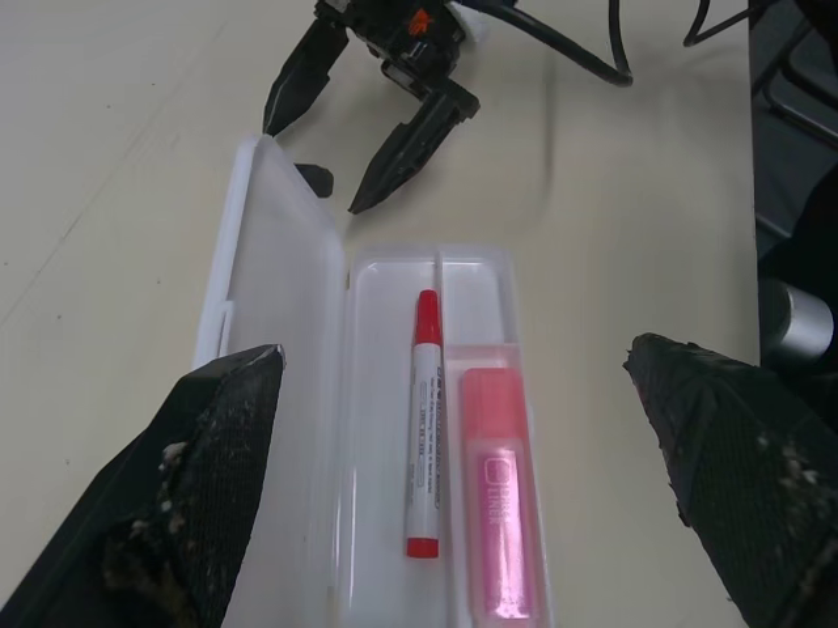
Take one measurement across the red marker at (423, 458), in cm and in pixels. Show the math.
Actual size ≈ 12.5 cm
Edge pixels: (421, 558), (427, 291)
Size in pixels = √((427 - 421)² + (558 - 291)²) = 267 px
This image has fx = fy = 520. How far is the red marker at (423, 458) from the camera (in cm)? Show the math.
Depth = focal length · actual size / size in pixels = 520 · 12.5 / 267 = 24.3 cm
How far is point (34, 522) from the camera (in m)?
0.226
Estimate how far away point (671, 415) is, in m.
0.086
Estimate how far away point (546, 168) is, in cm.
31.3
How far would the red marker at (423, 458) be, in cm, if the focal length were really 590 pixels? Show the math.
Depth = focal length · actual size / size in pixels = 590 · 12.5 / 267 = 27.6 cm
